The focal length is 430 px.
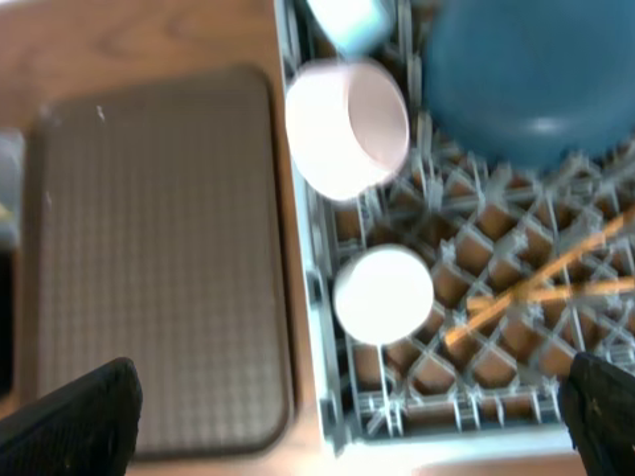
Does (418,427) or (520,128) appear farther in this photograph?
(418,427)

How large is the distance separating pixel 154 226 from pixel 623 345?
468 mm

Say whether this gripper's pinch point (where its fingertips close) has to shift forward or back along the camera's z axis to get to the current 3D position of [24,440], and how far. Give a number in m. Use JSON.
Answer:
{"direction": "back", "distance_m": 0.029}

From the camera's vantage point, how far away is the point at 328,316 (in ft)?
1.154

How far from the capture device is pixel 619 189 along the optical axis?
36.5 cm

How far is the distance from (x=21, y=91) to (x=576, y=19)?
2.032 feet

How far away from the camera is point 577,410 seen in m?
0.087

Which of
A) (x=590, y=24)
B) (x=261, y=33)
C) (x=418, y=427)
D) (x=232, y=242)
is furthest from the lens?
(x=261, y=33)

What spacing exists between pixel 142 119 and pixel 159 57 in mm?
80

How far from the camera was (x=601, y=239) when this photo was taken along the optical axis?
35.8cm

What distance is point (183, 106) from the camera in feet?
1.636

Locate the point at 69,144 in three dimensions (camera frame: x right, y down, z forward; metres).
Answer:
(-0.294, -0.111, 0.525)

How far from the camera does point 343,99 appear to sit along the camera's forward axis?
32.2 cm

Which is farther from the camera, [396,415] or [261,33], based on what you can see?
[261,33]

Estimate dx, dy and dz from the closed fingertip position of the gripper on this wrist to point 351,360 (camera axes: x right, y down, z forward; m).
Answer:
(0.026, 0.078, 0.298)

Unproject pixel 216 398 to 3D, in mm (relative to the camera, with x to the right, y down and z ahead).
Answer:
(-99, 159, 431)

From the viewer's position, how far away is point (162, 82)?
0.510m

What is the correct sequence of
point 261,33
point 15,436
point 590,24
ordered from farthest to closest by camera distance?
point 261,33 > point 590,24 > point 15,436

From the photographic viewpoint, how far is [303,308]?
1.399 feet

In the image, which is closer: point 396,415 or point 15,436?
point 15,436

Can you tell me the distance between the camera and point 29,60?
22.24 inches

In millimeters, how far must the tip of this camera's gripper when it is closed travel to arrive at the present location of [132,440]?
48

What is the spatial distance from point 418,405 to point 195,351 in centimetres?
22.7

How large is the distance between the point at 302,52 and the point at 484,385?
36.0 centimetres

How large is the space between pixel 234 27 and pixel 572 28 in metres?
0.359

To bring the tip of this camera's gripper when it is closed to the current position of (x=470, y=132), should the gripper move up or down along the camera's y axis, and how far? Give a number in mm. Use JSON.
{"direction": "up", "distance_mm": 120}

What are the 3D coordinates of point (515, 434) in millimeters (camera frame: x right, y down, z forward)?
(162, 161, 341)
